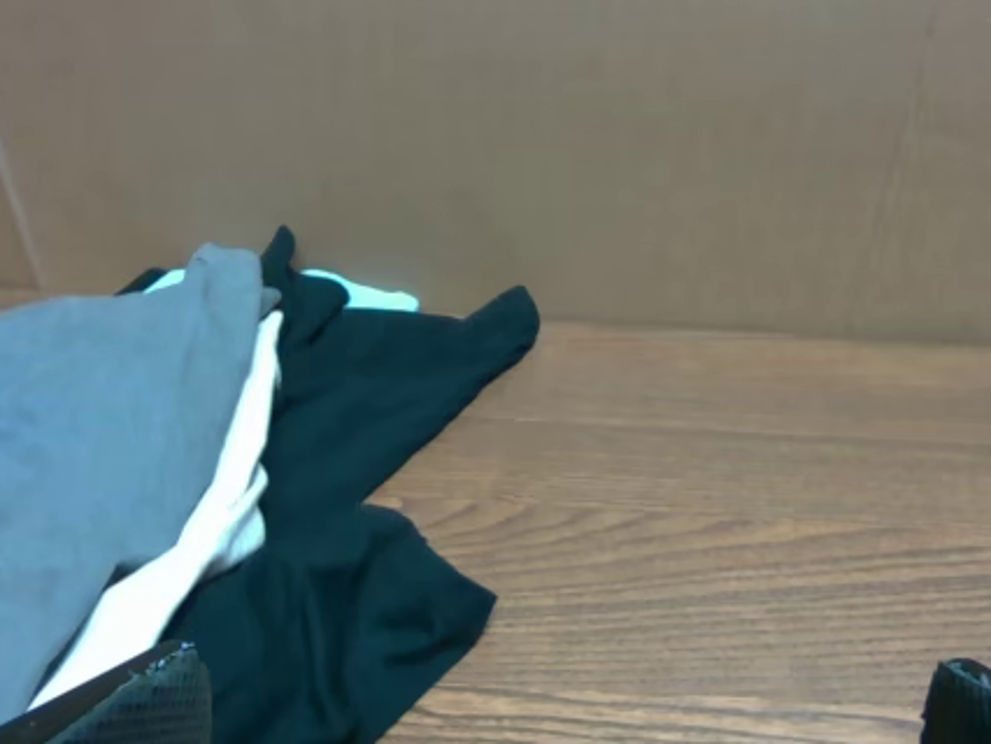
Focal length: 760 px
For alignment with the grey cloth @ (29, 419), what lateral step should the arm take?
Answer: left 9.5 inches
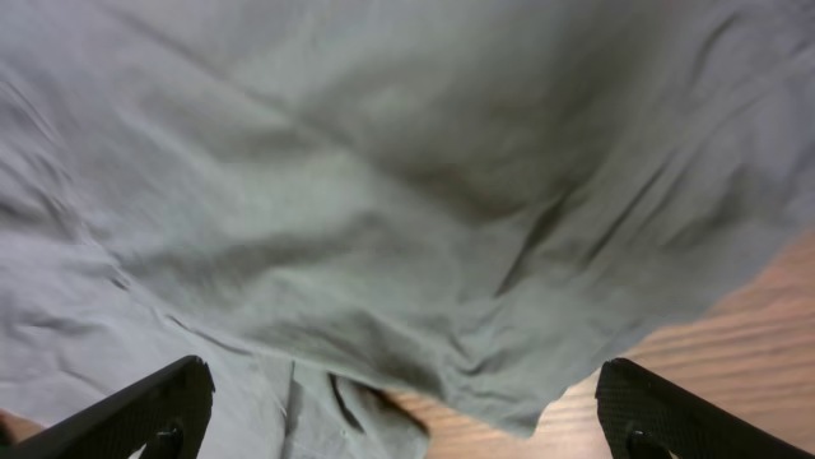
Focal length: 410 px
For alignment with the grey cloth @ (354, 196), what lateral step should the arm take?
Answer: left 1.0 inches
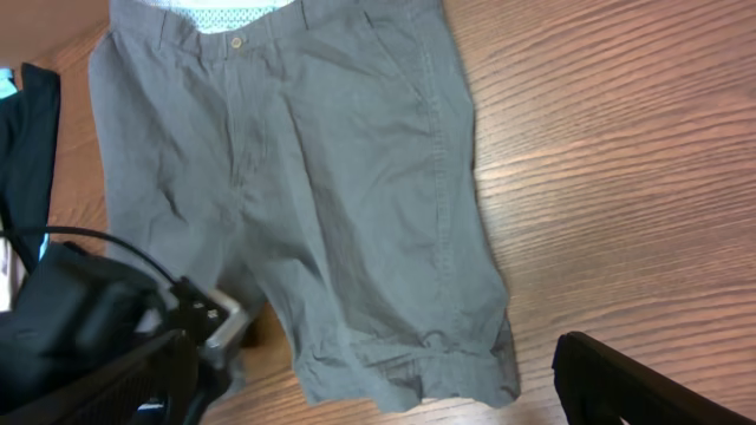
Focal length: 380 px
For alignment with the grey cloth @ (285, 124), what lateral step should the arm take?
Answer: left 4.5 inches
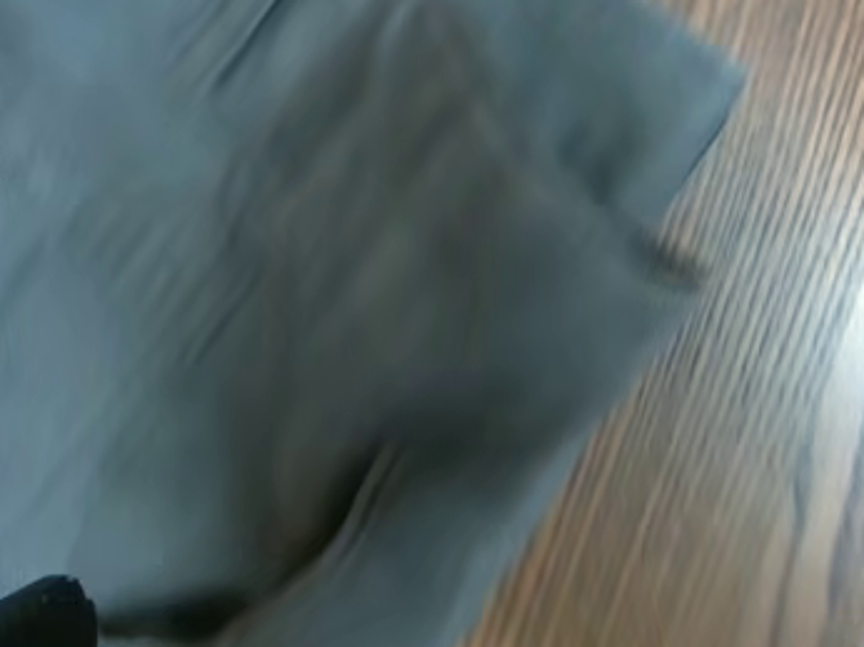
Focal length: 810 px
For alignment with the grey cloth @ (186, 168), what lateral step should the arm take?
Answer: left 2.5 inches
